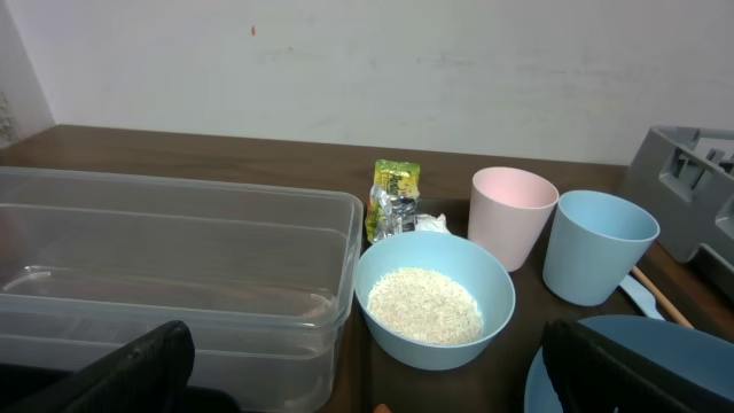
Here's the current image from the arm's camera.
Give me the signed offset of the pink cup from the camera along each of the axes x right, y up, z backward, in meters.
0.121, -0.018, -0.326
